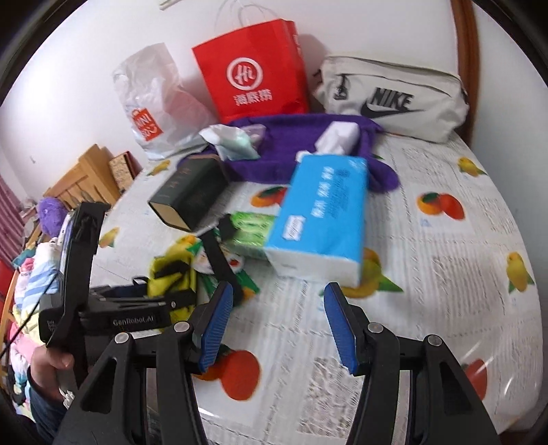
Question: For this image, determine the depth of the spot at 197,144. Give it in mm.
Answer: approx. 511 mm

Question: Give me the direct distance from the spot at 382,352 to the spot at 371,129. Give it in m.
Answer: approx. 0.375 m

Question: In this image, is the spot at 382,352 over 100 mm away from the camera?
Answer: no

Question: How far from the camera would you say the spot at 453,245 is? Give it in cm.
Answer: approx. 19.7 cm

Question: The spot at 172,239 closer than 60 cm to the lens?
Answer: yes

